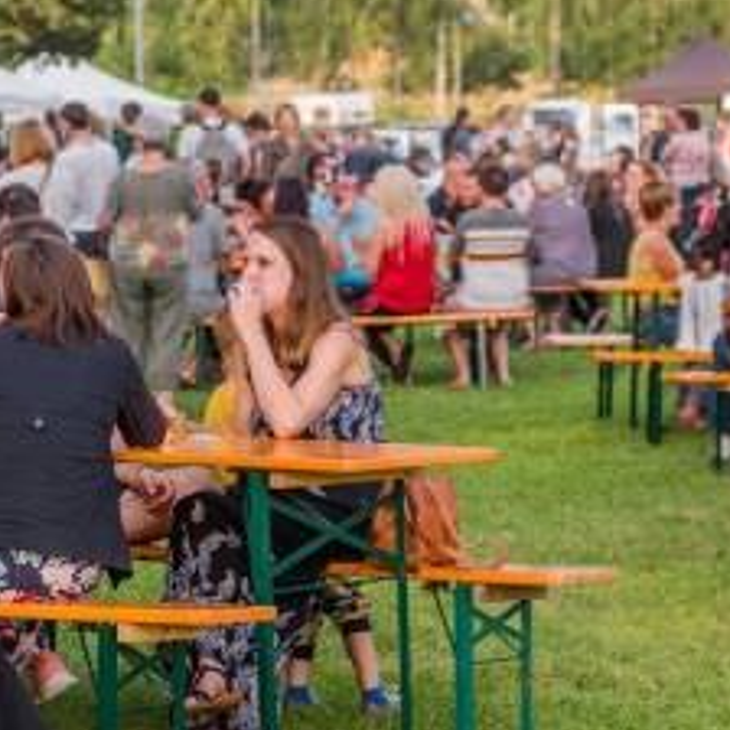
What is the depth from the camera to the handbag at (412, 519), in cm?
881.2
